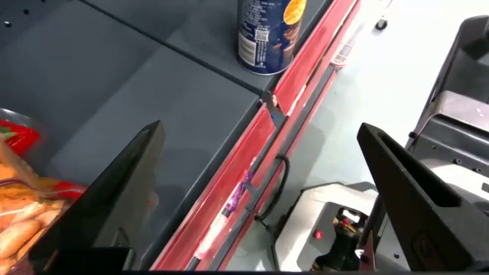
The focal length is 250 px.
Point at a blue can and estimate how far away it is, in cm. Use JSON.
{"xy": [269, 17], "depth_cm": 21.5}
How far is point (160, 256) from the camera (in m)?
0.21
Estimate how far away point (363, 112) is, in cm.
126.5
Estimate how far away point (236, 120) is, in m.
0.26
